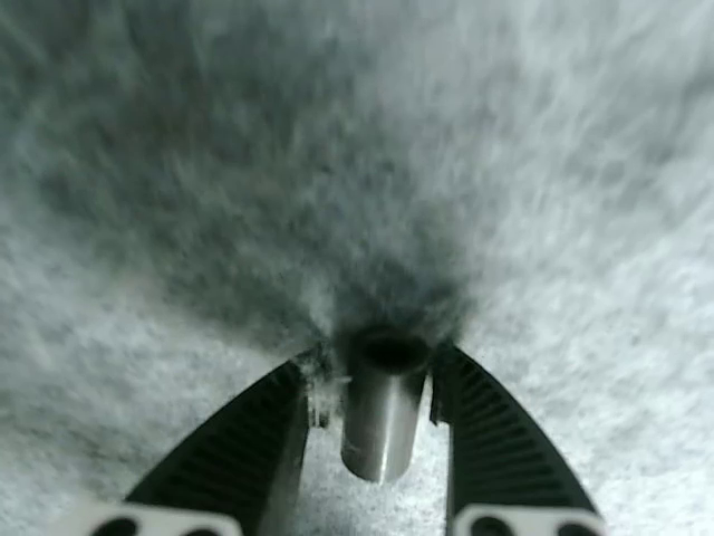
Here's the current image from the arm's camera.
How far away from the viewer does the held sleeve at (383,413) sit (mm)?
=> 110 millimetres
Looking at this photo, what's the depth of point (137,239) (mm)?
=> 107 millimetres
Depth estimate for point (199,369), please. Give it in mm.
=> 124 millimetres
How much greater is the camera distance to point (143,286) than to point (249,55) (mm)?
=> 24 millimetres
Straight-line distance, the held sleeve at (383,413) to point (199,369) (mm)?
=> 47 millimetres
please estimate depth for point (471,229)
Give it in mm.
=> 103 millimetres
